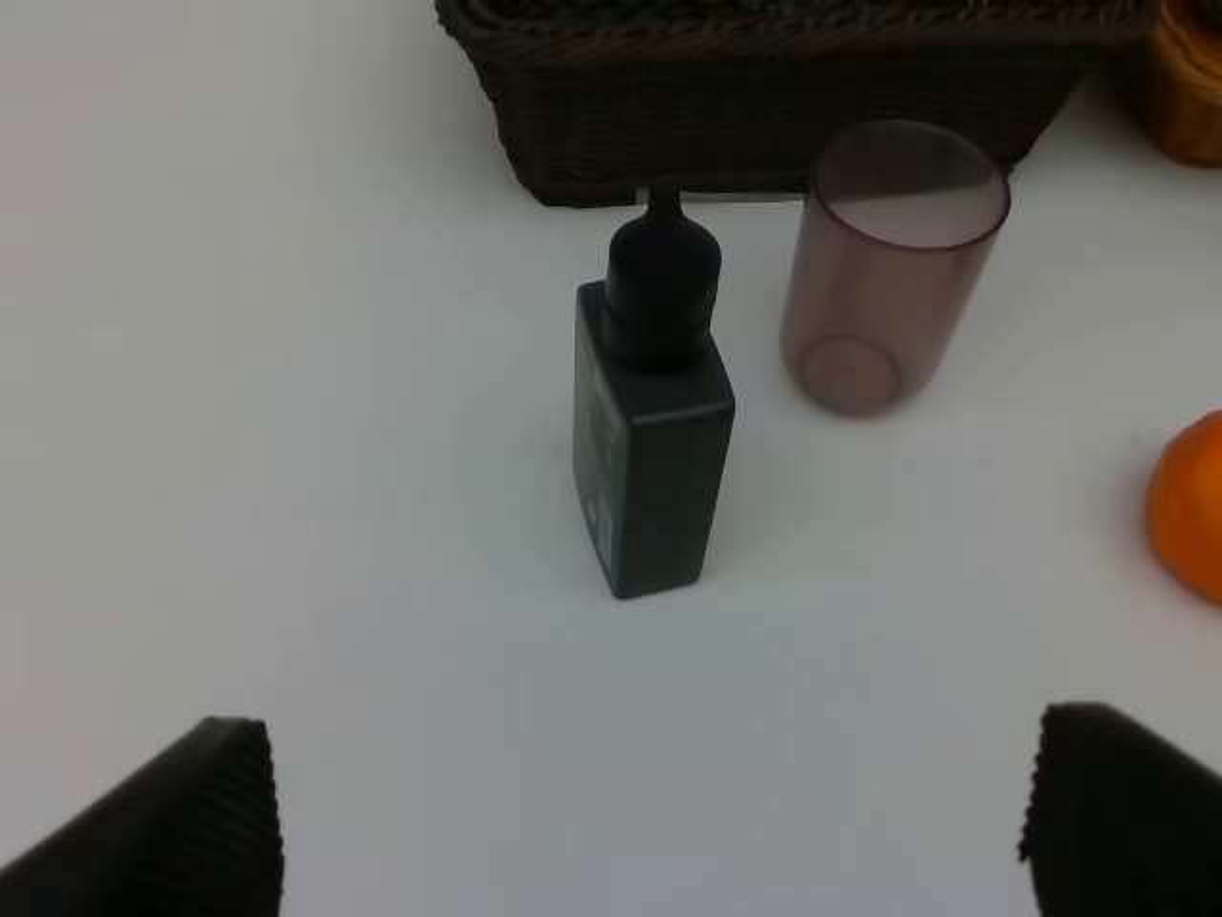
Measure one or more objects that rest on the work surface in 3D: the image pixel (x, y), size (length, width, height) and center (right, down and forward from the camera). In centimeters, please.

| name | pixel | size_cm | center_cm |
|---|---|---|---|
| black rectangular bottle | [653, 415] | [5.8, 3.7, 13.8] | [1.1, -1.3, 37.3] |
| pink translucent cup | [902, 220] | [6.3, 5.8, 10.3] | [10.0, -6.2, 43.6] |

